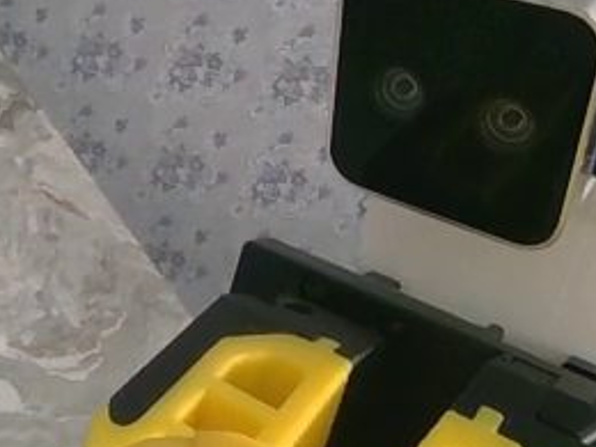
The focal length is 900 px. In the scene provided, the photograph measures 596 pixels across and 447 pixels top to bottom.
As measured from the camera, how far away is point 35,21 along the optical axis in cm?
73.6

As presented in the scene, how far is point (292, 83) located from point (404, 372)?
56.6 centimetres

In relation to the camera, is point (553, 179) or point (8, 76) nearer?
point (553, 179)

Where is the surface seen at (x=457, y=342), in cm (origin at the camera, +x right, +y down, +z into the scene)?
(2.6, 2.0, 15.7)

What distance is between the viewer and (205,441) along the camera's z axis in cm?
8.8

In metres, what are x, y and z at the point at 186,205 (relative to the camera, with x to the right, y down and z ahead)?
(-0.095, -0.016, 0.761)

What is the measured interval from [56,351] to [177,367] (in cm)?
43.6

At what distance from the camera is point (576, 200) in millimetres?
146

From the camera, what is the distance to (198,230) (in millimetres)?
765

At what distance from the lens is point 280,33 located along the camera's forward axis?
699 mm

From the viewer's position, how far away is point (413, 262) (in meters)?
0.171

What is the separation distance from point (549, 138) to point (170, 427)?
0.070 m

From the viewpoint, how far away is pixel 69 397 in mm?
539

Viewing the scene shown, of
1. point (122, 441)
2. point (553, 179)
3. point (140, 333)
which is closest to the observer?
point (122, 441)

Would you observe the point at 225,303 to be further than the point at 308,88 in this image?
No

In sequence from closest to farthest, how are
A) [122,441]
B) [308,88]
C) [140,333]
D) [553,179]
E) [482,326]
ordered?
[122,441] < [553,179] < [482,326] < [140,333] < [308,88]

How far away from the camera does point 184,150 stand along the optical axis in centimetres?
74.5

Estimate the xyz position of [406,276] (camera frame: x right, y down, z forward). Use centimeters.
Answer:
(2.0, 1.0, 17.3)

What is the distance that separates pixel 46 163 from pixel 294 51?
0.691 ft

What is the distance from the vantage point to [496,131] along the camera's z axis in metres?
0.144

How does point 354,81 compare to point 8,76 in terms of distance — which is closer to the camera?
point 354,81
